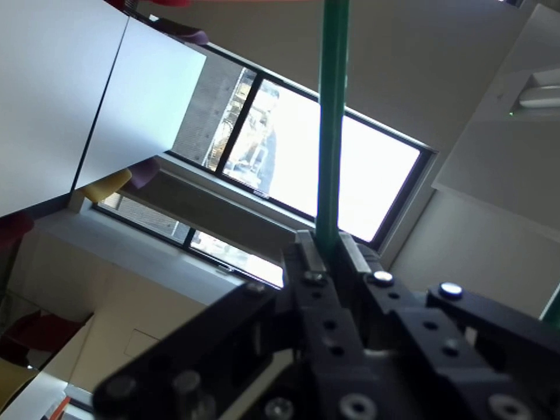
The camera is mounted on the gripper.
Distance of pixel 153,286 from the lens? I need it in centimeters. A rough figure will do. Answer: The depth is 301cm.
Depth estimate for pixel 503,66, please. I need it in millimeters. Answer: I'd estimate 2383mm.
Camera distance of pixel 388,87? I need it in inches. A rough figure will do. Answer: Roughly 130in from the viewpoint.
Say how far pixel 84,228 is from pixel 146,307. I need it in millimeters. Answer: Close to 913mm.
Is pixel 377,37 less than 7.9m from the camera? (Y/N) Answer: Y
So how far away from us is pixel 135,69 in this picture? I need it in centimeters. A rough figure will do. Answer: I'd estimate 174cm.
